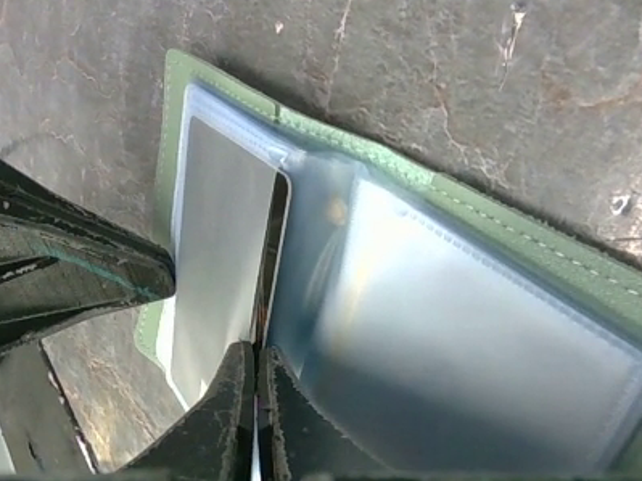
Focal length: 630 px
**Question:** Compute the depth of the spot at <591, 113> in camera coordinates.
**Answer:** 3.9in from the camera.

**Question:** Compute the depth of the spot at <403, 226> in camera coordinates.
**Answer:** 4.9in from the camera.

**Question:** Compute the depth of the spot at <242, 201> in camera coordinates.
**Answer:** 6.2in from the camera.

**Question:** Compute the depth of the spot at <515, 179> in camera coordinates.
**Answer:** 4.3in from the camera.

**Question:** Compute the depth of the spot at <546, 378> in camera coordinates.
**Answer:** 4.0in from the camera.

